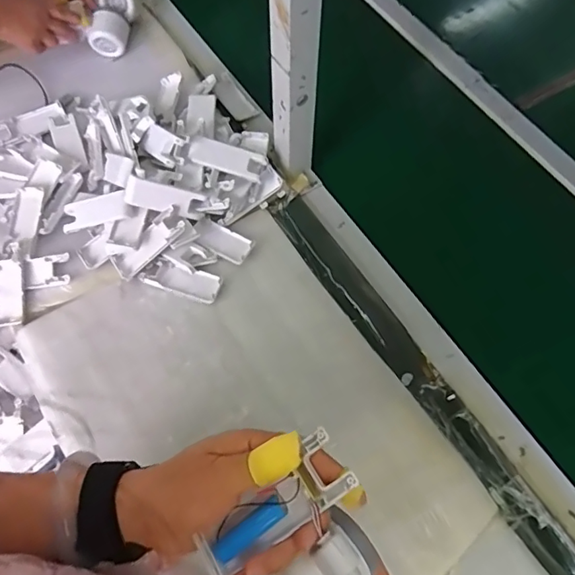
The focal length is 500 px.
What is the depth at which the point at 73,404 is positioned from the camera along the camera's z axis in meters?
0.618

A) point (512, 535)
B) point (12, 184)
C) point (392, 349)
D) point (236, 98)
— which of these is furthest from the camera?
point (236, 98)

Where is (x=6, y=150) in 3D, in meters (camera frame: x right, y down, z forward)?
(-0.403, -0.197, 0.718)

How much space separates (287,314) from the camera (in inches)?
25.37

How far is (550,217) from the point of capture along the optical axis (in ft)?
2.603

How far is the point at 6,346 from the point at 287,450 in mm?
544

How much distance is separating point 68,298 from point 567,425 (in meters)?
0.723

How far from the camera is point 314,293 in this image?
65.2cm

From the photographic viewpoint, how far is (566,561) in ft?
1.727

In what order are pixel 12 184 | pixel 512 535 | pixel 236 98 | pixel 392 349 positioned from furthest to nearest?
pixel 236 98
pixel 12 184
pixel 392 349
pixel 512 535

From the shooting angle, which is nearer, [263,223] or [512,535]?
[512,535]

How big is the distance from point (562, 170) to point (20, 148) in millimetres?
815

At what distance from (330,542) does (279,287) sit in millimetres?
396

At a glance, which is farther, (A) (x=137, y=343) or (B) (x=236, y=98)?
(B) (x=236, y=98)

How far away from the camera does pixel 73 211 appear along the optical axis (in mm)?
667

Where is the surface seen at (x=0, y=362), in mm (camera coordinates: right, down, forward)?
(-381, 100, 665)

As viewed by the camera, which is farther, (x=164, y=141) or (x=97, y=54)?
(x=97, y=54)

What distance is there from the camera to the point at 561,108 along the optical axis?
96.3 cm

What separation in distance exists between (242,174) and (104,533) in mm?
476

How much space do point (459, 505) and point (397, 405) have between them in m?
0.121

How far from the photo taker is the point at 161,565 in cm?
45.1

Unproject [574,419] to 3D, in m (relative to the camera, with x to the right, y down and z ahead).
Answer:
(0.419, 0.193, 0.733)

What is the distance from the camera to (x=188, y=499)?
0.973 feet
